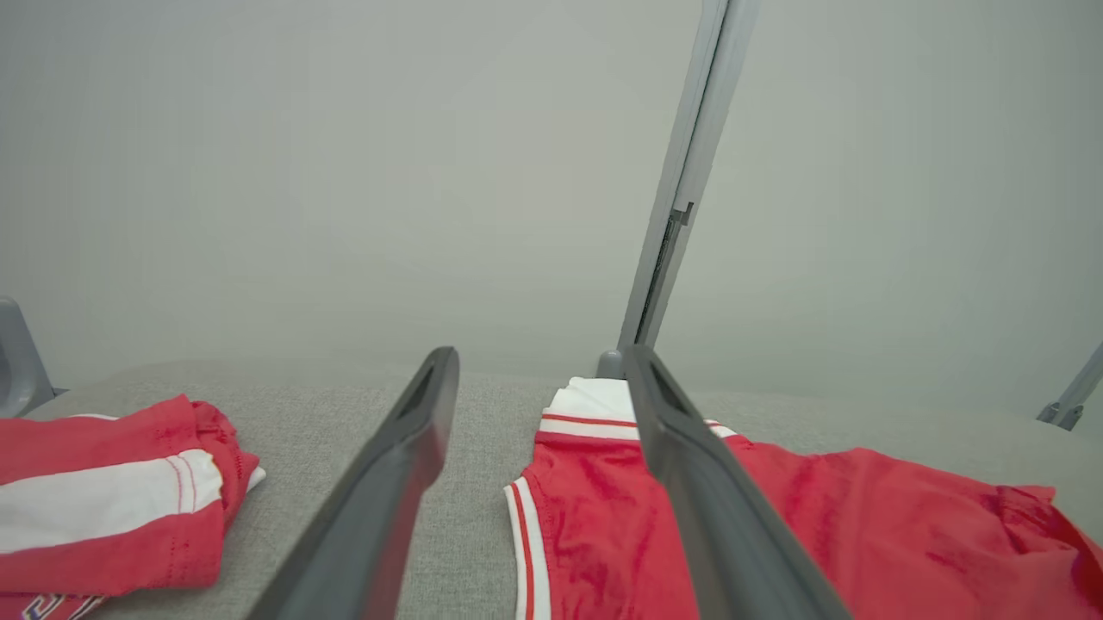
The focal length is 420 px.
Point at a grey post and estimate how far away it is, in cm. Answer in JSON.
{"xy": [718, 63], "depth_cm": 56.6}
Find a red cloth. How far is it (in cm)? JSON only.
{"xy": [166, 554], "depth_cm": 16.7}
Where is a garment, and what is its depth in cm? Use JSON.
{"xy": [124, 487], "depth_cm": 18.2}
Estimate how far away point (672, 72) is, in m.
0.562
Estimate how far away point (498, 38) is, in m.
0.524
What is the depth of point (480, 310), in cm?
68.7
